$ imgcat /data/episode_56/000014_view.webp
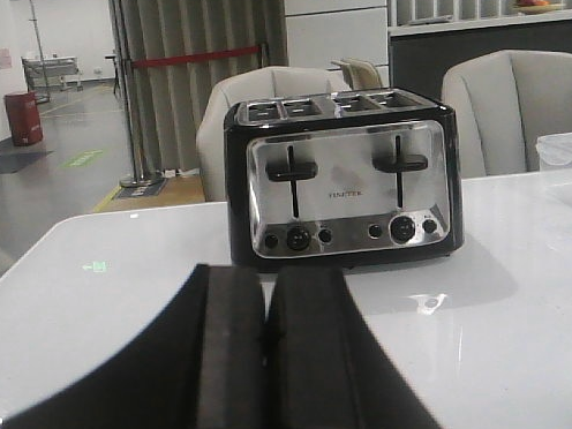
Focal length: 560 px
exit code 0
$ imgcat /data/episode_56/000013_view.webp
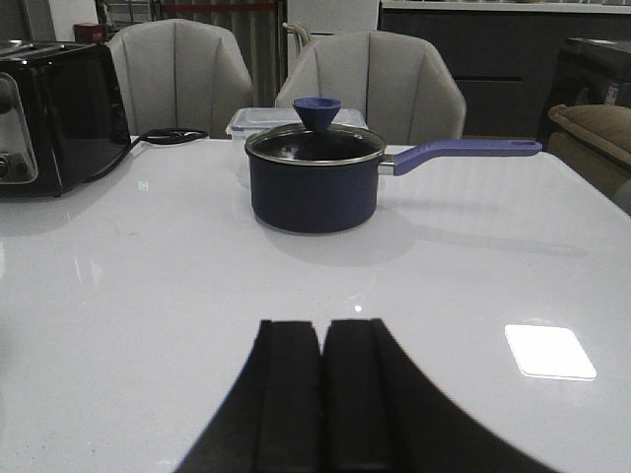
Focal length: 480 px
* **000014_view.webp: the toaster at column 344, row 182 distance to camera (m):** 0.595
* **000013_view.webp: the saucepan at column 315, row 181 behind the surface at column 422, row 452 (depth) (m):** 0.467
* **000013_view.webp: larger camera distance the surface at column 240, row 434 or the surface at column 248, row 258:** surface at column 248, row 258
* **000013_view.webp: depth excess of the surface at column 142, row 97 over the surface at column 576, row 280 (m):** 0.886
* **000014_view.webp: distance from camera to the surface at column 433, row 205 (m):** 0.609
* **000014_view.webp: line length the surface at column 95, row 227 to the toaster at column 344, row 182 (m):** 0.424
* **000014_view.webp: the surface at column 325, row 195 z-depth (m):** 0.598
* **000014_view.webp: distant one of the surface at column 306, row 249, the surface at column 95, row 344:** surface at column 306, row 249
